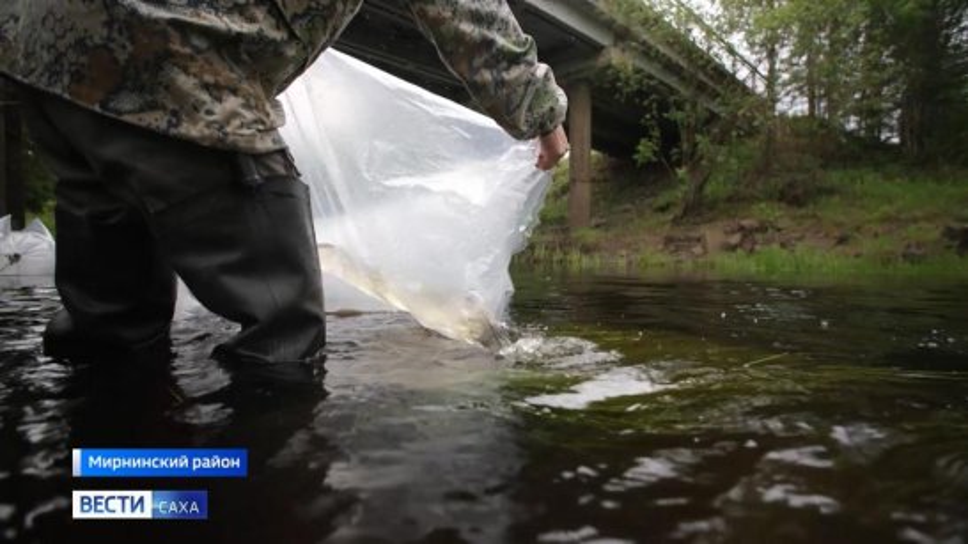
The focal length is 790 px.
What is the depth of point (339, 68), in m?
2.26
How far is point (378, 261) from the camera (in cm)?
218.0
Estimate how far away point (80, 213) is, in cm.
175.8
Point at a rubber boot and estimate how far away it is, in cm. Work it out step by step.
Position in the image: (100, 257)
Edge pixels: (50, 98), (132, 353)
Span in the image = sqrt((132 - 50)^2 + (353 - 98)^2) = 268 px
Physical span: about 62.4 cm
Distance from the camera = focal length * physical span / span in the image = 790 * 62.4 / 268 = 183.9 cm
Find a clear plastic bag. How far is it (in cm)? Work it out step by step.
Position in the image: (410, 197)
Edge pixels: (311, 69), (502, 318)
Span in the image = sqrt((502 - 311)^2 + (318 - 69)^2) = 314 px
Physical span: about 87.5 cm
Distance from the camera = focal length * physical span / span in the image = 790 * 87.5 / 314 = 220.1 cm
